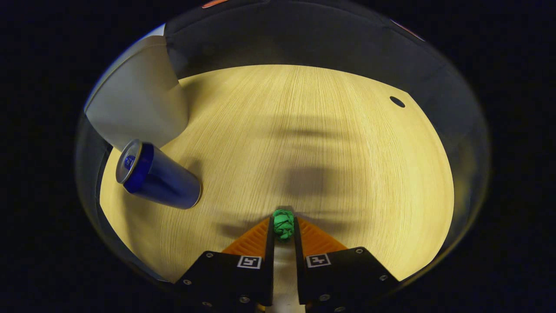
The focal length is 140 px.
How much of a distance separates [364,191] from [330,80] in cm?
30.8

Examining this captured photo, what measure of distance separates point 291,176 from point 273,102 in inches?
6.49

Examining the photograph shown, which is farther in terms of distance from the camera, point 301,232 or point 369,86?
point 369,86

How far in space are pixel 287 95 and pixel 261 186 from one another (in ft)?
0.673

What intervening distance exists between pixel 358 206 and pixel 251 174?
5.79 inches

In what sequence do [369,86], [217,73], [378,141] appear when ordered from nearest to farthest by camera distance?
[378,141]
[369,86]
[217,73]

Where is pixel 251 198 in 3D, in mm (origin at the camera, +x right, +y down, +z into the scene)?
(-33, 53, 164)

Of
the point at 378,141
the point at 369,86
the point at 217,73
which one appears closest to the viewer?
the point at 378,141

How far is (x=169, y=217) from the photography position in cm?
15.1

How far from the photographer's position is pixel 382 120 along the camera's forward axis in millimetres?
213

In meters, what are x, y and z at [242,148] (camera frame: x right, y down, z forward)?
(-0.053, -0.020, 0.199)

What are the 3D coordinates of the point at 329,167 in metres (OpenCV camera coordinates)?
(0.069, 0.011, 0.176)

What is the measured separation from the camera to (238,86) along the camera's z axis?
0.287 metres

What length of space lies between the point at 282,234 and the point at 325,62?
1.582 feet

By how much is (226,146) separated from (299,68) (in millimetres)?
334

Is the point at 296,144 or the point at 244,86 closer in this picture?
the point at 296,144

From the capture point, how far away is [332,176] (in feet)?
0.559

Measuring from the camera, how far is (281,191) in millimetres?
166

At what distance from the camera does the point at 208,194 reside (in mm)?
168

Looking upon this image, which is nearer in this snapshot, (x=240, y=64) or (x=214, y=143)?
(x=214, y=143)

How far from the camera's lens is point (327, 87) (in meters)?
0.265

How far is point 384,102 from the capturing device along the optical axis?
0.243 meters

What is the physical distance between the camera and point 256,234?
9.9 centimetres
